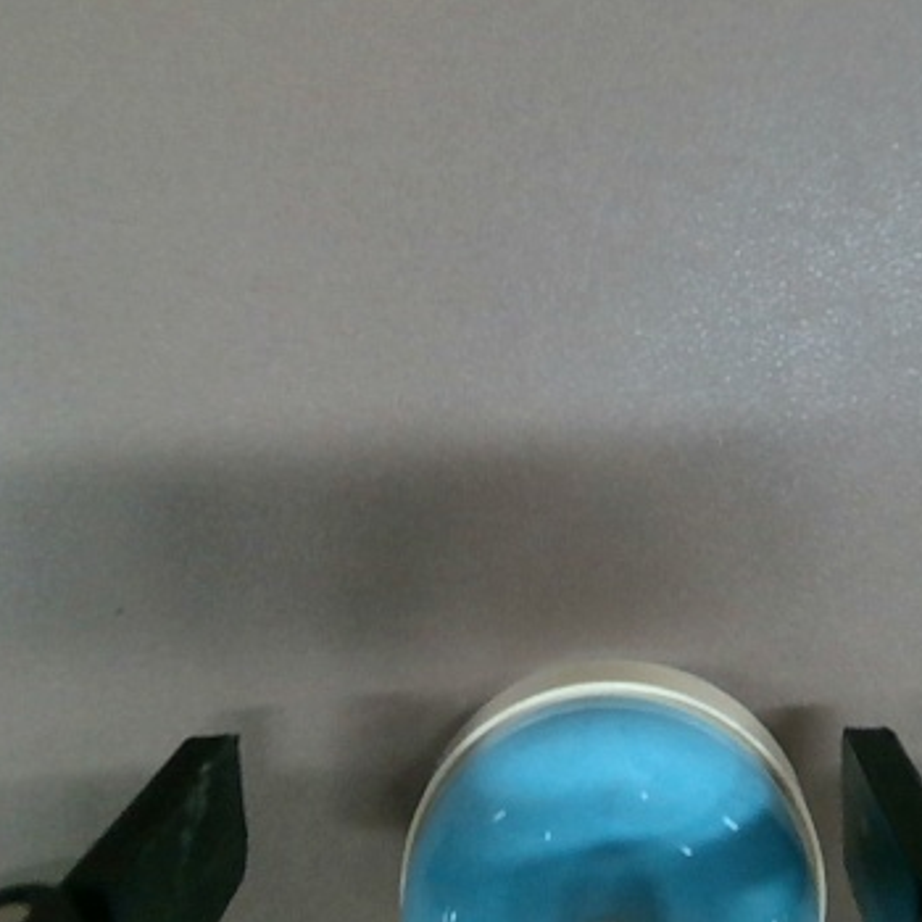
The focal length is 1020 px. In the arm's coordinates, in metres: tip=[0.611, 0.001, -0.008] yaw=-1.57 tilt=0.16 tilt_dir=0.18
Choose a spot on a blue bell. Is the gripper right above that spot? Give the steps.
Blue bell: at (612, 836)
Spot straight below the gripper: (542, 751)
Error right in the image ≈ 0.012 m
Error up in the image ≈ 0.001 m
Image right, in the arm's axes = (cos(yaw), sin(yaw)) = (cos(-1.57), sin(-1.57)) = (0.001, -1.000)
Image up, in the arm's axes = (-sin(yaw), cos(yaw)) = (1.000, 0.001)
Move = error right × image right + error up × image up = 0.012 × (0.001, -1.000) + 0.001 × (1.000, 0.001) = (0.001, -0.012) m
New position = tip + move = (0.611, 0.001) + (0.001, -0.012) = (0.612, -0.011) m
Length of the move = √(0.001² + (-0.012)²) = 0.012 m
Lined up (within 0.02 m)? 0.012 < 0.02, so yes
